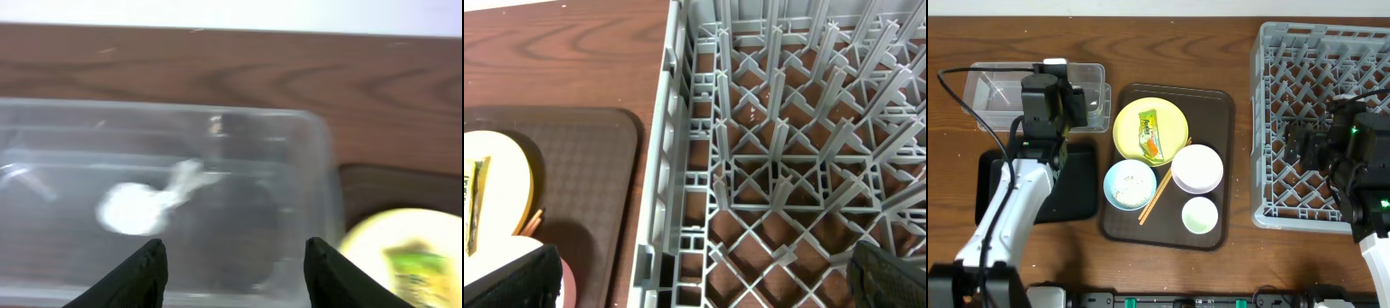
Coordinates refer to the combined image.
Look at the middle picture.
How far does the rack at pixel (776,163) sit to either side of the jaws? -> Maybe 3.2 inches to the right.
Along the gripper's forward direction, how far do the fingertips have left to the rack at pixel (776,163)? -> Something like 8.4 inches.
